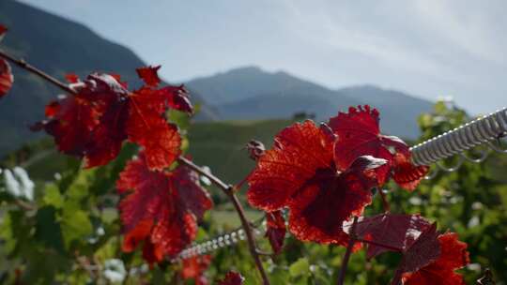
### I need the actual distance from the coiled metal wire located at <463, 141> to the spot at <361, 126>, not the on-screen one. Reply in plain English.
Roughly 12.5 cm in a straight line.

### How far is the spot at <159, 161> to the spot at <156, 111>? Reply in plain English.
I'd say 6.1 cm.

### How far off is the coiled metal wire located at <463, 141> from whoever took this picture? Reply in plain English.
Around 83.5 cm.

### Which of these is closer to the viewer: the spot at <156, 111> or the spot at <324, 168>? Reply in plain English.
Should be the spot at <324, 168>.

